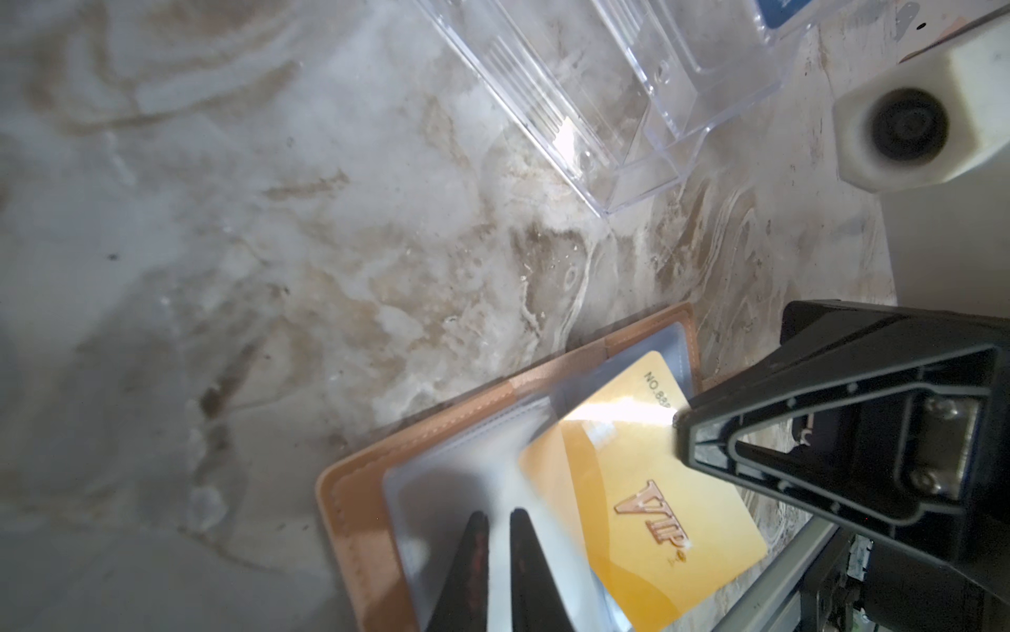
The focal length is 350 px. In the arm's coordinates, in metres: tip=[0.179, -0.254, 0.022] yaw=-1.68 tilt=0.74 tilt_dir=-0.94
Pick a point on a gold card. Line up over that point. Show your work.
Gold card: pixel (656, 492)
Where the gripper would land: (467, 514)
Offset right in the picture: about 0.056 m
Offset up in the picture: about 0.001 m
Picture right, in the arm's axes = (cos(yaw), sin(yaw)) = (cos(-1.68), sin(-1.68)) = (-0.109, -0.994)
Picture up, in the arm's axes = (-sin(yaw), cos(yaw)) = (0.994, -0.109)
Move = offset right * picture right + offset up * picture up = 0.056 * (-0.109, -0.994) + 0.001 * (0.994, -0.109) = (-0.005, -0.056) m
Goal = tip + move = (0.179, -0.254) + (-0.005, -0.056) = (0.174, -0.310) m
Distance to move = sqrt((-0.005)^2 + (-0.056)^2) = 0.056 m
Already lined up (within 0.02 m)? 0.056 >= 0.02, so no
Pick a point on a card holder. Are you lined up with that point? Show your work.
Card holder: pixel (355, 520)
Where the gripper would land: (467, 514)
Offset right in the picture: about -0.032 m
Offset up in the picture: about 0.008 m
Picture right, in the arm's axes = (cos(yaw), sin(yaw)) = (cos(-1.68), sin(-1.68)) = (-0.109, -0.994)
Picture up, in the arm's axes = (-sin(yaw), cos(yaw)) = (0.994, -0.109)
Move = offset right * picture right + offset up * picture up = -0.032 * (-0.109, -0.994) + 0.008 * (0.994, -0.109) = (0.011, 0.031) m
Goal = tip + move = (0.179, -0.254) + (0.011, 0.031) = (0.190, -0.223) m
Distance to move = sqrt(0.011^2 + 0.031^2) = 0.033 m
Lined up (within 0.02 m)? 0.033 >= 0.02, so no
